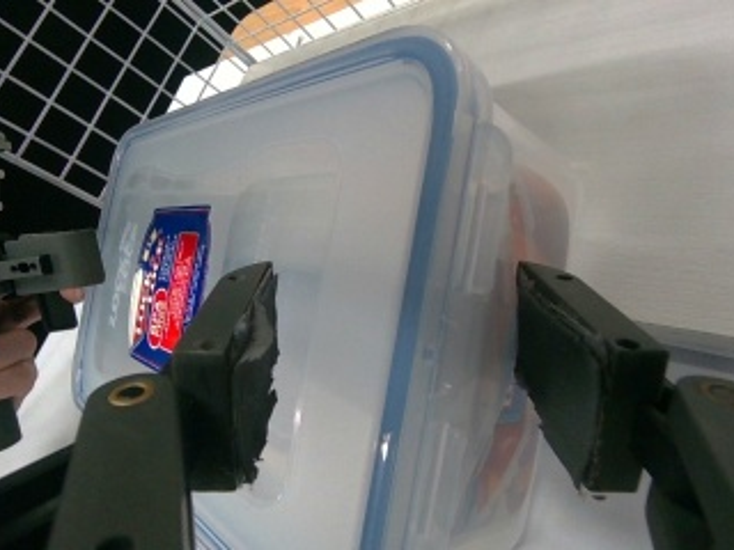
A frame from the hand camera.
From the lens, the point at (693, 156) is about 5.4 inches away.
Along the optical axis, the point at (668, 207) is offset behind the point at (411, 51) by 1.8 inches.
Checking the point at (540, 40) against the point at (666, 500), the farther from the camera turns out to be the point at (540, 40).
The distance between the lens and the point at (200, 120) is 6.9 inches.
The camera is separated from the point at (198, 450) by 2.7 inches.
